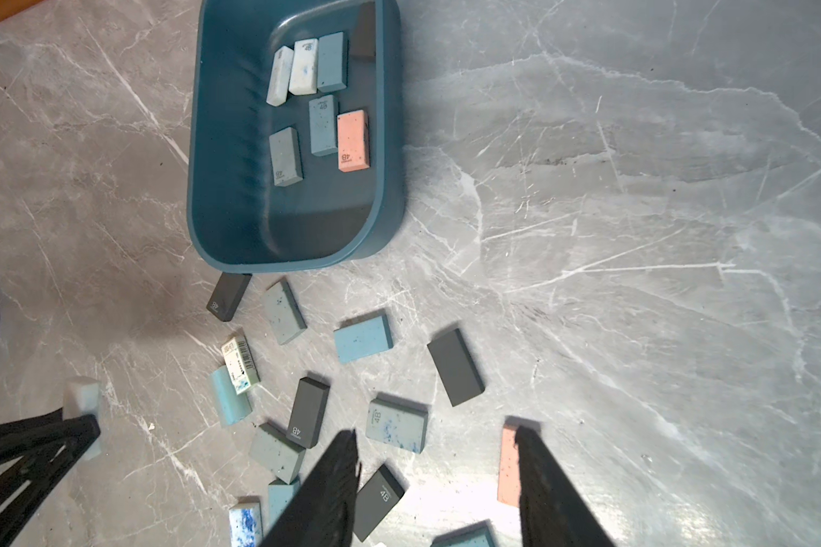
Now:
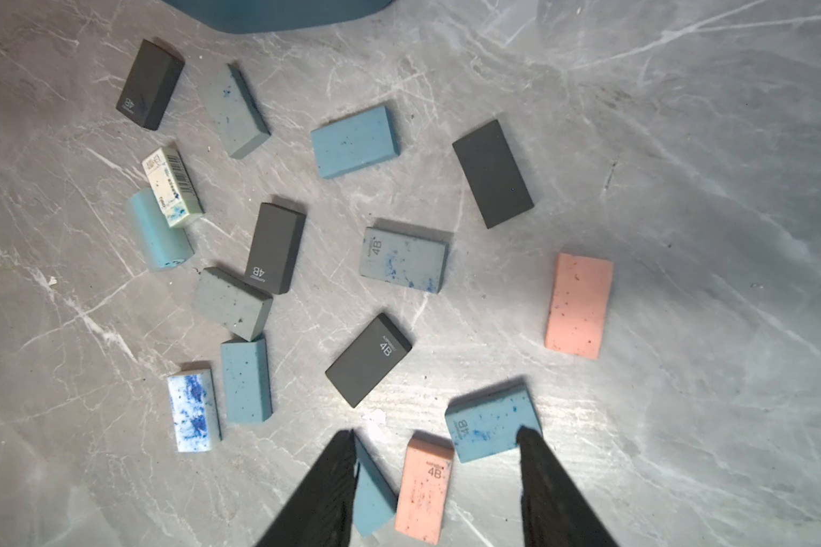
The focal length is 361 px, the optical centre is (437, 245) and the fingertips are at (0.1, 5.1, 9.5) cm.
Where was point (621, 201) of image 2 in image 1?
[545, 387]
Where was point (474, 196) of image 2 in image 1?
[443, 384]
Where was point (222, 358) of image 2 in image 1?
[268, 496]
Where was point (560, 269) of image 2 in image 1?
[504, 440]
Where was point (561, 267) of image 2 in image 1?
[504, 439]
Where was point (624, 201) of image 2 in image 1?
[547, 388]
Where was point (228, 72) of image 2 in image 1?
[280, 287]
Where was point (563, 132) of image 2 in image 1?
[502, 335]
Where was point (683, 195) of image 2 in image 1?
[587, 385]
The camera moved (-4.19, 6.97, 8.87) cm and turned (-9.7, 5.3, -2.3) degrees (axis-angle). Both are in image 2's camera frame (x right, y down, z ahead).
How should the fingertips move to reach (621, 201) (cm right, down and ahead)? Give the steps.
Same point in image 1: (545, 387)
Lens distortion: small
With the camera's turn undone = (545, 387) rotated by (9.7, -5.3, 2.3) degrees = (501, 321)
Disparity in x = 501 - 621 = -120 px
Pixels from centre = 501 - 437 = 64 px
Depth = (focal length * move right - pixels from centre * move ahead) / disparity = (361 * (-4.19) - 64 * 8.87) / (-120) = (-1512.59 - 567.68) / (-120) = -2080.27 / (-120) = 17.3 cm
Right of the camera ≈ 8.9 cm
Down from the camera ≈ -1.9 cm
Offset = (right, down, depth) - fingertips = (8.9, -1.9, 17.3) - (0.1, 5.1, 9.5) = (8.8, -7.0, 7.8) cm
Between the fingers? no
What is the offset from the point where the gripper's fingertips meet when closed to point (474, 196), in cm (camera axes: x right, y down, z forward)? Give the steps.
Same point in image 1: (443, 384)
Lens distortion: small, but non-square pixels can throw off triangulation
Depth ≈ 18.0 cm
Right of the camera ≈ 1.9 cm
Down from the camera ≈ -2.2 cm
Offset = (right, down, depth) - fingertips = (1.9, -2.2, 18.0) - (0.1, 5.1, 9.5) = (1.8, -7.3, 8.5) cm
Between the fingers? no
